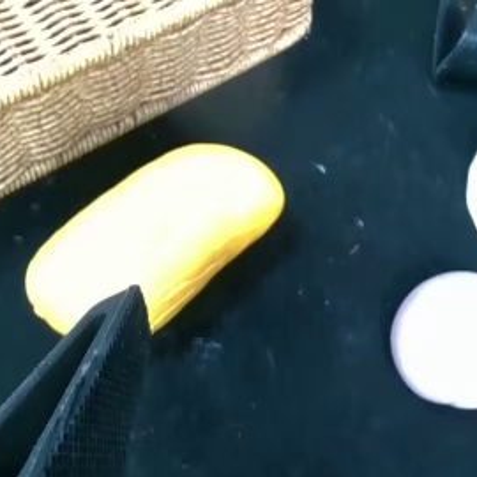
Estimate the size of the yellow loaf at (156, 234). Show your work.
Real size: about 11.1 cm
Edge pixels: (55, 329), (244, 154)
Size in the image = sqrt((244 - 55)^2 + (329 - 154)^2) = 258 px
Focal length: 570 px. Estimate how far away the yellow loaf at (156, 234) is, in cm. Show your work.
Depth = focal length * real size / size in the image = 570 * 11.1 / 258 = 24.5 cm
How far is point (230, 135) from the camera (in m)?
0.306
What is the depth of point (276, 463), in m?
0.267
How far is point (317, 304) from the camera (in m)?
0.292
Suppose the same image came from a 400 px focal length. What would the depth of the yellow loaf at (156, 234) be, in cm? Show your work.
Depth = focal length * real size / size in the image = 400 * 11.1 / 258 = 17.2 cm
